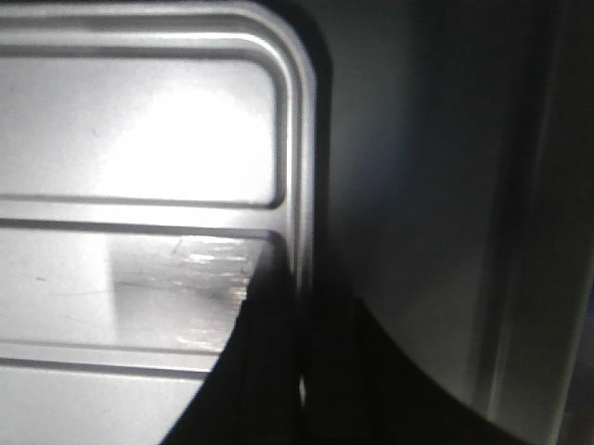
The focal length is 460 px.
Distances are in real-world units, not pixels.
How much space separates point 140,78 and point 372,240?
70mm

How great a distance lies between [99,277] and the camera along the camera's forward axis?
125mm

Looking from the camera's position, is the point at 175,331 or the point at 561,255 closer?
the point at 561,255

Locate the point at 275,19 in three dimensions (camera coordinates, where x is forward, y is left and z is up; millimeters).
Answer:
(100, 4, 41)

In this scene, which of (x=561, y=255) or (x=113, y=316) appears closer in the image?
(x=561, y=255)

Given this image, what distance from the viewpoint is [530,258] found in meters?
0.11

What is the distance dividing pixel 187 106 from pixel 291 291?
52mm

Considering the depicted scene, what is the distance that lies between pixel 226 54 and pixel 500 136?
0.220 ft

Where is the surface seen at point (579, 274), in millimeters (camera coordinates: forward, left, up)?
(98, -60, -15)

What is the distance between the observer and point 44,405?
140 millimetres

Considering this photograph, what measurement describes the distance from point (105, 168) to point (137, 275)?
1.18 inches

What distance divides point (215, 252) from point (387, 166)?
0.05 meters

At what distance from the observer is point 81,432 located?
14.2 centimetres

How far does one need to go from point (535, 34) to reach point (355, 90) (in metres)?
0.04

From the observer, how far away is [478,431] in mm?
63

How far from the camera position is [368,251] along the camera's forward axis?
0.12m

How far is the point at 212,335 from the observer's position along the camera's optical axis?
0.13 m

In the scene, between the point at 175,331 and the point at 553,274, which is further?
the point at 175,331

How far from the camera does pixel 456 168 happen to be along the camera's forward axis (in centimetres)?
11.2

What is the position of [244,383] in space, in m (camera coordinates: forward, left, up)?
(0.080, 0.009, -0.031)

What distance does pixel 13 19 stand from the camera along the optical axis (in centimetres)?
10.6
